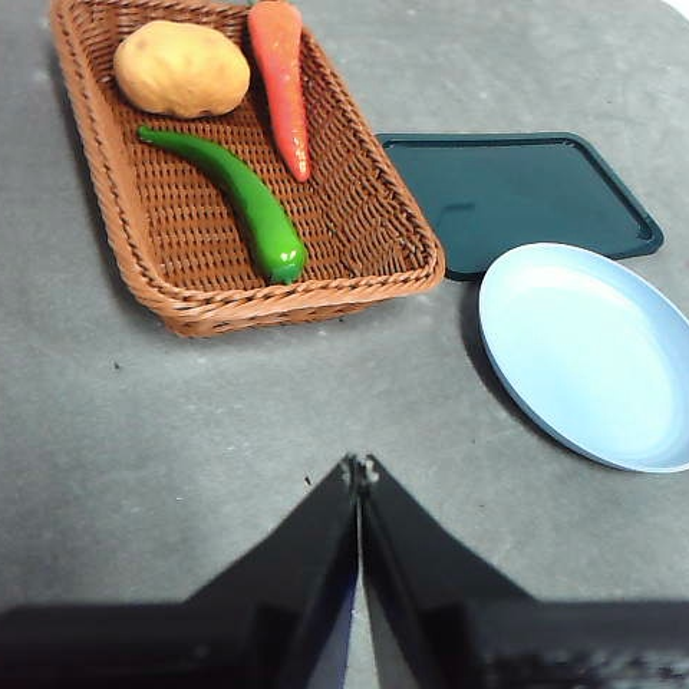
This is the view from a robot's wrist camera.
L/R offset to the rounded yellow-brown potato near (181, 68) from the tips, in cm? left by 12.0cm
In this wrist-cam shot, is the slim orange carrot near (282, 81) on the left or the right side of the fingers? left
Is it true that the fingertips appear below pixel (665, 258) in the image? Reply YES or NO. YES
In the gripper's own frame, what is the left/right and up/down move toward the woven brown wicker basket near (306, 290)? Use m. left by 0.029m; down by 0.025m
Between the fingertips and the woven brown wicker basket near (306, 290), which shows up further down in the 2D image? the fingertips
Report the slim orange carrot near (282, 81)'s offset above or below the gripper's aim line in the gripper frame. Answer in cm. up by 8.6cm
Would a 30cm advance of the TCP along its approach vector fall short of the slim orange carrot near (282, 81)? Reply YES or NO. YES
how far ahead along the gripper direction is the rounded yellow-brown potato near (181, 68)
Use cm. 36.7cm
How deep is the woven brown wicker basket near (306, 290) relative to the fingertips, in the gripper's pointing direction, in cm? 22.9cm
